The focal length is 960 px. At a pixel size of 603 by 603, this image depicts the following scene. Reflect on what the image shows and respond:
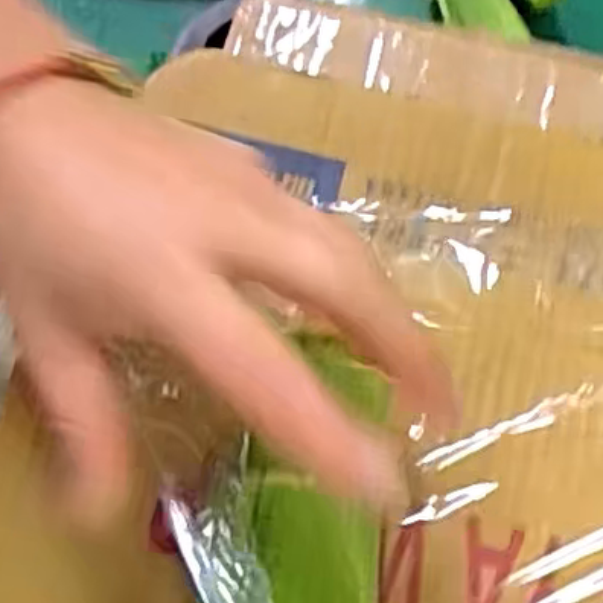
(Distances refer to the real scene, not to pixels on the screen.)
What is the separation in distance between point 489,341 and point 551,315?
2.6 centimetres

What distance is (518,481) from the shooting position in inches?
12.93

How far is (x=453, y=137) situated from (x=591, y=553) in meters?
0.15

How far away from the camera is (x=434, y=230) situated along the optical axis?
0.35 metres

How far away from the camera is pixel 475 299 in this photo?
1.106 feet

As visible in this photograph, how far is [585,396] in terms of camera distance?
0.34 m

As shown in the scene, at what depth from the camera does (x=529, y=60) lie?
380mm

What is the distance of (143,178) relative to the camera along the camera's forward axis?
0.26 meters

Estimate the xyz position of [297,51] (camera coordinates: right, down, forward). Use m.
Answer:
(-0.002, -0.102, 0.383)

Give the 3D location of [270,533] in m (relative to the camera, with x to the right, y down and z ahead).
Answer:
(-0.008, 0.064, 0.273)

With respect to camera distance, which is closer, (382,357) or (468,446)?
(382,357)

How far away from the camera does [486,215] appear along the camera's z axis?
0.35 meters

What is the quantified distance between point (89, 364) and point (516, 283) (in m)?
0.16

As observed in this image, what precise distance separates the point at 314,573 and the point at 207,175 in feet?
0.37

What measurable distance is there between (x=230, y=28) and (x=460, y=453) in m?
0.19

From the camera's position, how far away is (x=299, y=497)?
0.28 meters

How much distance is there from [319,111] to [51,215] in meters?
0.13

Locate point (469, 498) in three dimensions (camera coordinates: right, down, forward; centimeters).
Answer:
(5.6, 6.5, 32.7)

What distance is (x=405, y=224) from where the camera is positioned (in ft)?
1.16
